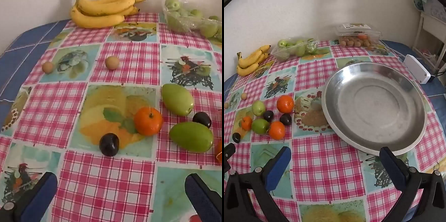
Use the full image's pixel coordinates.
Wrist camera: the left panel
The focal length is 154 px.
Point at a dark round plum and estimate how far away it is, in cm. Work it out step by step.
Pixel: (109, 144)
Endpoints: (108, 156), (110, 132)
Size in the image = sqrt((110 - 108)**2 + (156 - 132)**2) = 24 px
True size ~ 2.9 cm
Depth = focal length * true size / size in the image = 154 * 2.9 / 24 = 18.6 cm
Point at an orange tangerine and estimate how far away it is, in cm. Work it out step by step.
Pixel: (148, 121)
Endpoints: (145, 106), (151, 135)
Size in the image = sqrt((151 - 145)**2 + (135 - 106)**2) = 30 px
True size ~ 3.7 cm
Depth = focal length * true size / size in the image = 154 * 3.7 / 30 = 19.0 cm
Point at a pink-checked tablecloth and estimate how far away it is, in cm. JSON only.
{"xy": [107, 192], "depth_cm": 17.7}
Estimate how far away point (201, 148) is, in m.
0.16
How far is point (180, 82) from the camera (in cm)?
23.9
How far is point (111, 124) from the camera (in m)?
0.22
